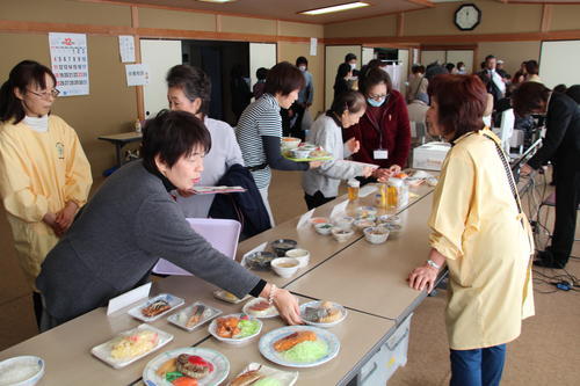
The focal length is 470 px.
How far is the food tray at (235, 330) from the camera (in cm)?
138.7
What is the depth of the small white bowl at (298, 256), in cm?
199.4
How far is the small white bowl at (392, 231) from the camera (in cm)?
229.7
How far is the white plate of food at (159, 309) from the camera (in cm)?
157.3
